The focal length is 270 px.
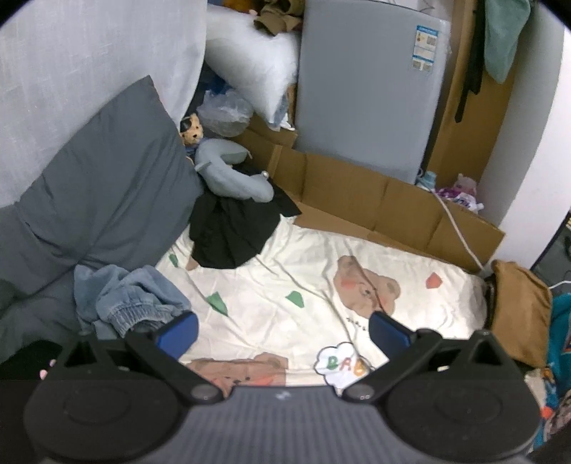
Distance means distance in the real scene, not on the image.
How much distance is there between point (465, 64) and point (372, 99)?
41.7 centimetres

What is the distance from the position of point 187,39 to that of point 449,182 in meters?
1.073

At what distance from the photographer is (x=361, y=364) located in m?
0.524

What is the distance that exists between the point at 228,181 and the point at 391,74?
0.566 meters

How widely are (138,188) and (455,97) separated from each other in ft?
3.427

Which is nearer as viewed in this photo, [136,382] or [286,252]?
[136,382]

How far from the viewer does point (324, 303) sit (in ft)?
2.101

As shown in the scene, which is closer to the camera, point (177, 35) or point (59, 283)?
point (59, 283)

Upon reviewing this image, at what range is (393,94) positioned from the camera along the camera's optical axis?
609mm

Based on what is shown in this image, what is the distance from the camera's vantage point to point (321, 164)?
2.744 feet

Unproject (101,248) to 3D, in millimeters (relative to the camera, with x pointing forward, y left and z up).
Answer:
(519, 432, 0)

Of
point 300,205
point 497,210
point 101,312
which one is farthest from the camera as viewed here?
point 300,205

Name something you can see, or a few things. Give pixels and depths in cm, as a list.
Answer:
- black garment (232,228): 72.5 cm
- crumpled blue denim garment (129,296): 44.9 cm

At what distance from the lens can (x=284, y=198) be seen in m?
0.862

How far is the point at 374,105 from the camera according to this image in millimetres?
657

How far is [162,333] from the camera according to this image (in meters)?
0.094

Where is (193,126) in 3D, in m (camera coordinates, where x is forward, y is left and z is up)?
(0.736, 0.284, 0.385)

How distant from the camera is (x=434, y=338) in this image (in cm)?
8.3
